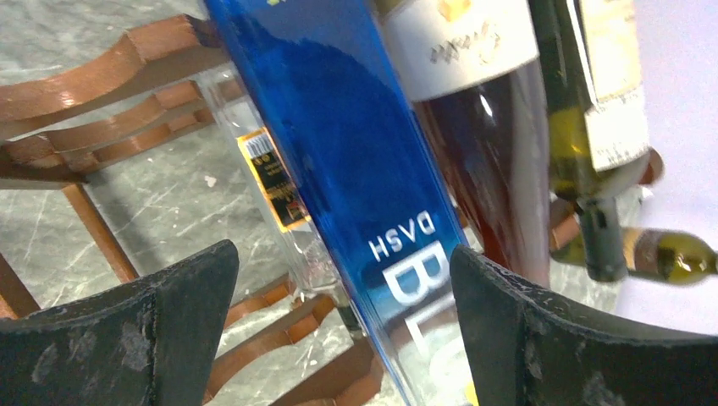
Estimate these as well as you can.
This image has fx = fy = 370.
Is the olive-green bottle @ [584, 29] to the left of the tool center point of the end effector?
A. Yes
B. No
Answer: B
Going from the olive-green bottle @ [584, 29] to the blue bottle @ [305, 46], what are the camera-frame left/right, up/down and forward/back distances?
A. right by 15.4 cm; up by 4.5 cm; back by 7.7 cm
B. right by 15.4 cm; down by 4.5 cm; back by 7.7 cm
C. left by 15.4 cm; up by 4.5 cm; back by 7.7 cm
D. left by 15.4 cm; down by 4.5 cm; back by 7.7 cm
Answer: D
